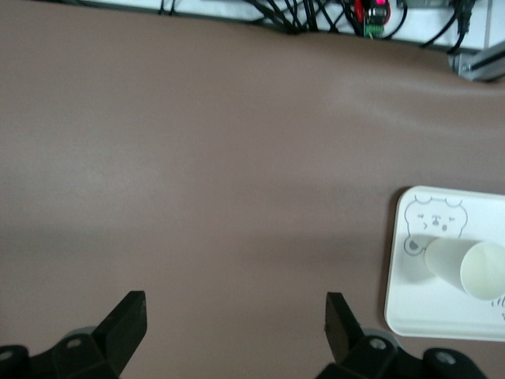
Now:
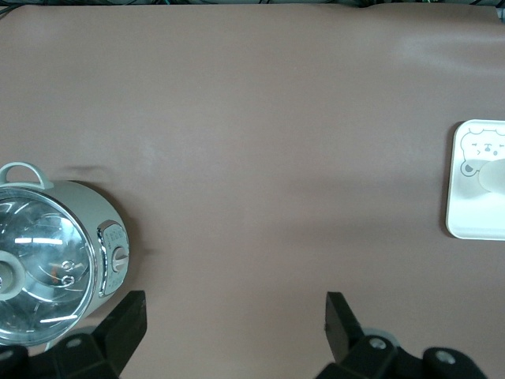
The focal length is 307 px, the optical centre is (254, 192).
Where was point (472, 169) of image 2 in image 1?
[417, 246]
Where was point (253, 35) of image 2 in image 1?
[145, 55]
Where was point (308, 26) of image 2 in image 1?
[219, 51]
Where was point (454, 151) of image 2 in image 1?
[396, 222]
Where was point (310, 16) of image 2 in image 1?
[223, 39]
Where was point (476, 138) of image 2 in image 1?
[423, 208]
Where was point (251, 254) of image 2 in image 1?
hidden
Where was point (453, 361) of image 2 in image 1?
on the gripper
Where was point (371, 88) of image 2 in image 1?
[297, 138]
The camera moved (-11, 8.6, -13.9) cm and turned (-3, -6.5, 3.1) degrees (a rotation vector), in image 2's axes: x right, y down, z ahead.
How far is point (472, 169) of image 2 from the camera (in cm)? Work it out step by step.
Match in image 1: (417, 246)
Lens distortion: small
With the camera's turn undone = (417, 246) rotated by (3, 6.5, -3.1) degrees = (466, 222)
Disparity in y = 222 - 169 = 53 px
Pixels from centre = 222 - 192 = 30 px
Depth = (focal length * move down - pixels from centre * move ahead) / disparity = (307 * 8.6 - 30 * (-13.9)) / 53 = (2640.2 - (-417)) / 53 = 3057.2 / 53 = 57.7 cm
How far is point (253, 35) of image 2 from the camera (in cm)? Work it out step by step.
Match in image 1: (145, 55)
Lens distortion: small
With the camera's turn undone = (145, 55) rotated by (3, 6.5, -3.1) degrees = (173, 46)
Disparity in x = 173 - 253 = -80 px
Pixels from centre = 173 - 254 = -81 px
Depth = (focal length * move right - pixels from centre * move ahead) / disparity = (307 * (-11) - (-81) * (-13.9)) / (-80) = (-3377 - 1125.9) / (-80) = -4502.9 / (-80) = 56.3 cm
